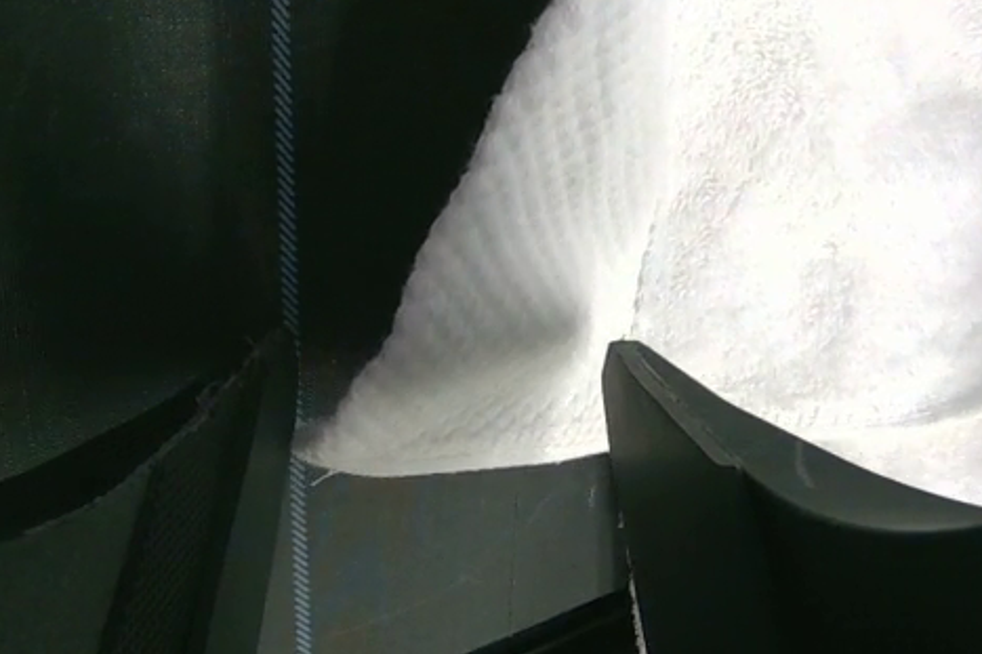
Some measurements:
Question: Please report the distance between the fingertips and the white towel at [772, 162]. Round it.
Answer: 9 centimetres

